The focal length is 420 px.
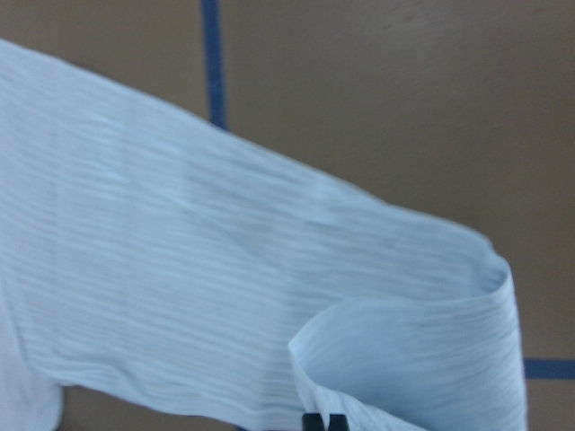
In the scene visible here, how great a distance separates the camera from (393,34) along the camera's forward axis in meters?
0.200

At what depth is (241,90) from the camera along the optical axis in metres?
0.217

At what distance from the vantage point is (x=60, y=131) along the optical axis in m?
0.237

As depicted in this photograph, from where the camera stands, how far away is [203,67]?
22.1 centimetres

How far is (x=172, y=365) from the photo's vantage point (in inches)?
9.16

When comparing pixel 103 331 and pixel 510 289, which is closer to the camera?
pixel 510 289

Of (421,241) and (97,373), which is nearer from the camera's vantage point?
(421,241)

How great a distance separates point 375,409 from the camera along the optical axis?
177 millimetres

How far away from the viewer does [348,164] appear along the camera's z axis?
208 mm

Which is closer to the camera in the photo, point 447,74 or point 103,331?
point 447,74

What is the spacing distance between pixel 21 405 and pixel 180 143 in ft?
0.626

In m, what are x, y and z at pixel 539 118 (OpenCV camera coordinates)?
(0.114, -0.043, 0.189)

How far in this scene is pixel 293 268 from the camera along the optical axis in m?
0.214

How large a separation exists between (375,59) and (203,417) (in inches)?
8.35

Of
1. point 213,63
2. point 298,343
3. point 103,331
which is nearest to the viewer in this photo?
point 298,343

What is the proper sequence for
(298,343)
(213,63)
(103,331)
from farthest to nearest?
(103,331)
(213,63)
(298,343)

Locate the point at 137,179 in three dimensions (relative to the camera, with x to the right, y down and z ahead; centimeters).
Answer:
(-8.4, -1.9, 23.1)

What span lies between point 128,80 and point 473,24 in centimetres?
17.9

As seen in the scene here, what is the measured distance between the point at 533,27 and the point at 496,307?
0.424 feet

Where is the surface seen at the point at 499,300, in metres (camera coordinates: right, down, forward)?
(0.098, 0.040, 0.193)

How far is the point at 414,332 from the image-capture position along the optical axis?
0.648ft

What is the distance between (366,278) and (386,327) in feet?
0.082
